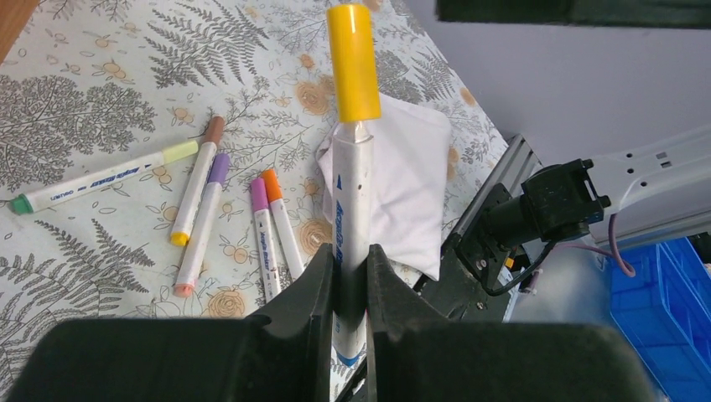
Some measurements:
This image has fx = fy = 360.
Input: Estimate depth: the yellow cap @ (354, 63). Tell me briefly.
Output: I'd say 3.8in.
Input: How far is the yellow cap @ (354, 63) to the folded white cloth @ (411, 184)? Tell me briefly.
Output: 13.0in
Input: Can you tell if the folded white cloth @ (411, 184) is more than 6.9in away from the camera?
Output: Yep.
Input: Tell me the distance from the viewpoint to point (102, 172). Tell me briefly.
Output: 9.6in.
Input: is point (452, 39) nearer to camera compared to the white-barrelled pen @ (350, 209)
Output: Nope.
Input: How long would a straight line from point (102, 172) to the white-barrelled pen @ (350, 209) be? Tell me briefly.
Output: My estimate is 8.6in.
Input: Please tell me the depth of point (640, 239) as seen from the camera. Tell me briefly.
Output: That's 27.3in.
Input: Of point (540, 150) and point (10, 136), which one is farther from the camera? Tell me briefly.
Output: Looks like point (540, 150).
